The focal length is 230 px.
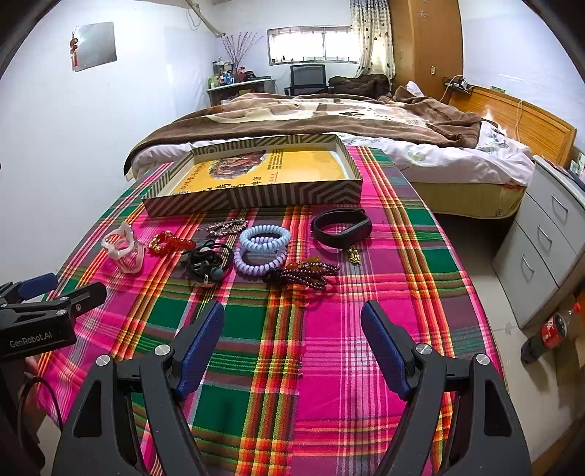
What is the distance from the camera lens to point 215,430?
107mm

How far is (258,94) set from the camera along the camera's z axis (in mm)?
1688

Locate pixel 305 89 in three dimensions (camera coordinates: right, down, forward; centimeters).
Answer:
(17.3, -189.5, 226.5)

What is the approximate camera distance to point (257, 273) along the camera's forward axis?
0.207m

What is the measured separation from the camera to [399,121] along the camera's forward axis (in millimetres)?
978

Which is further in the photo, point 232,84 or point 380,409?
point 232,84

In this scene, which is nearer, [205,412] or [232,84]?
[205,412]

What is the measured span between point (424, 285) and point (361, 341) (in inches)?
3.42

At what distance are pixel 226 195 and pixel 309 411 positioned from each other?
257 millimetres

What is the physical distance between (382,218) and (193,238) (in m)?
0.235

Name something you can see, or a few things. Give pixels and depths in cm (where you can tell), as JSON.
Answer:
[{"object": "black band", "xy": [342, 227]}, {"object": "shallow striped box", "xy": [256, 196], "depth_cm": 28.4}, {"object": "red bead bracelet", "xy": [170, 244]}, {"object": "cola bottle", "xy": [547, 330]}]

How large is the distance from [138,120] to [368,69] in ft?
8.252

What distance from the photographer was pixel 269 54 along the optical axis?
2076 millimetres

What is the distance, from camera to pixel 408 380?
0.199 ft

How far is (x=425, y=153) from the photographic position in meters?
0.624

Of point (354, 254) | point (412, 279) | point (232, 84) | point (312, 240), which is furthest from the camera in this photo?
point (232, 84)

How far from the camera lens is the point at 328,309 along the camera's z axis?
17.7 centimetres

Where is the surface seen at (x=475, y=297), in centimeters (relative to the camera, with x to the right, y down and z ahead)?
(18.1, 5.1, 16.2)
